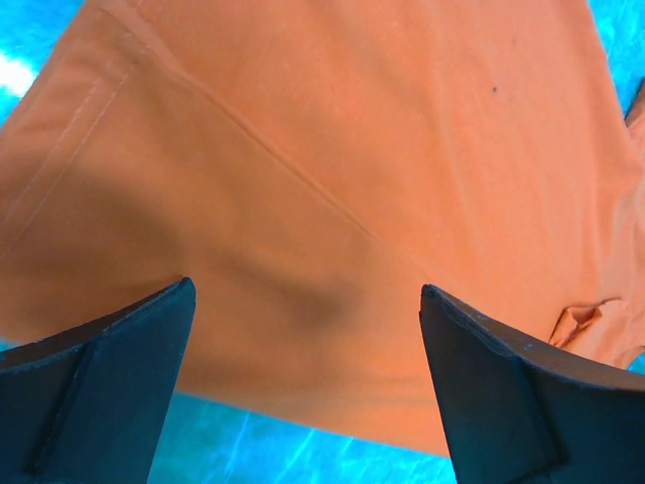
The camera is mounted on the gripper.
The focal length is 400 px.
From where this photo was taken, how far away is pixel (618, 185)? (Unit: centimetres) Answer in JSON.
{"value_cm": 38.1}
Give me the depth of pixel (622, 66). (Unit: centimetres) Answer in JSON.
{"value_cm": 34.2}
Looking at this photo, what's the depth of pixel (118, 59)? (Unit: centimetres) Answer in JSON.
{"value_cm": 13.5}
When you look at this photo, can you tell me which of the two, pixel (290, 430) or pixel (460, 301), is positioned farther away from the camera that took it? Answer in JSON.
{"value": "pixel (290, 430)"}
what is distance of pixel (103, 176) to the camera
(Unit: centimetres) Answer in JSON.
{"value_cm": 13.8}
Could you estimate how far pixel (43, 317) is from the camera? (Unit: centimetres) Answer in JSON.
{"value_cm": 13.5}
